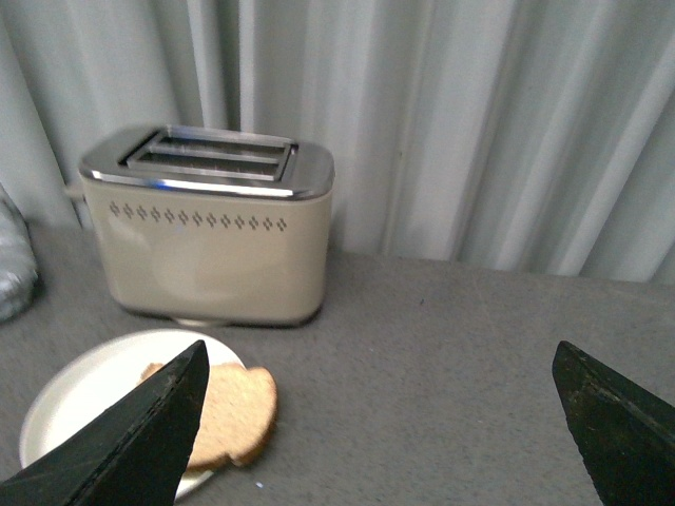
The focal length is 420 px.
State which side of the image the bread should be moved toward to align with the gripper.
right
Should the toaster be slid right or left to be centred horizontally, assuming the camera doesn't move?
right
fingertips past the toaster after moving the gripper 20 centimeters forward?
nope
